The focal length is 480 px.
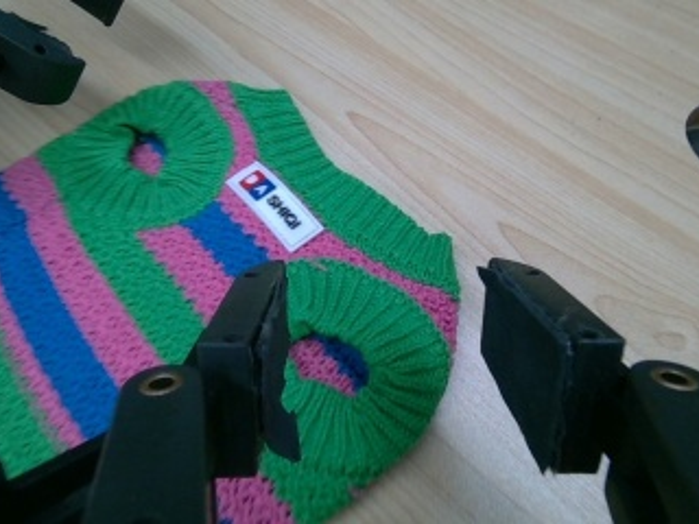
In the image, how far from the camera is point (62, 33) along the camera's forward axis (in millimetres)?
222

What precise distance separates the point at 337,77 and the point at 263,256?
0.097 meters

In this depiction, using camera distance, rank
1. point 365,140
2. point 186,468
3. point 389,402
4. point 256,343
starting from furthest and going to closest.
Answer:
1. point 365,140
2. point 389,402
3. point 256,343
4. point 186,468

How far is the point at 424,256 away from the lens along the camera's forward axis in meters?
0.152

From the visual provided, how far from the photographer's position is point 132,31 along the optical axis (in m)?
0.223

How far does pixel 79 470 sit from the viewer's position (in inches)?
2.45

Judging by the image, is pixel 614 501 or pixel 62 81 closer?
pixel 614 501

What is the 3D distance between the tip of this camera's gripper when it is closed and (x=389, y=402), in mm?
36

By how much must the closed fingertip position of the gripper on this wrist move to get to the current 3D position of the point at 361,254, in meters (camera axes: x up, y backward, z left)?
(0.009, -0.040, 0.004)

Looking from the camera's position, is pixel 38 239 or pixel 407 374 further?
pixel 38 239

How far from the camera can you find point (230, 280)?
0.150 meters

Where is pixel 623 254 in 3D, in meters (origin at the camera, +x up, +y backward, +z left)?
(0.003, -0.162, -0.094)

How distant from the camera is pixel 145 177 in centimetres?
17.1

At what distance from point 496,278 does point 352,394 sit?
59 mm

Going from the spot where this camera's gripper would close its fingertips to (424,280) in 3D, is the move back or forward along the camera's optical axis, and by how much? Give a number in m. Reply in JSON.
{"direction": "forward", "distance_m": 0.034}

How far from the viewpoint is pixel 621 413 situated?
6.8cm

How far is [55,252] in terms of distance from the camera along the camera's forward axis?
0.511ft

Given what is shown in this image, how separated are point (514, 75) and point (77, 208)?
182 millimetres

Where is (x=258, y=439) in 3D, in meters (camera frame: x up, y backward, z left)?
(-0.027, -0.072, 0.014)

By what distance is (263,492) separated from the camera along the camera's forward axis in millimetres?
106

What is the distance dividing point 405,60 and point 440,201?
0.257ft

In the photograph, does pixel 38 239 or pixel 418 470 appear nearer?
pixel 418 470

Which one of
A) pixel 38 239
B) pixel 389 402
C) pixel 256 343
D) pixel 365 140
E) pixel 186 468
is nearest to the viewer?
pixel 186 468

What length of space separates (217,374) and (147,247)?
4.05 inches

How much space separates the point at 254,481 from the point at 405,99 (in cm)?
15.6

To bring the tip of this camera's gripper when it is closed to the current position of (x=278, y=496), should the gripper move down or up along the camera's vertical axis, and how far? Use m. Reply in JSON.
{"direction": "down", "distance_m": 0.049}

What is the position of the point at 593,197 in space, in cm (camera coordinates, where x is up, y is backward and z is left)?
(2.4, -17.4, -8.9)
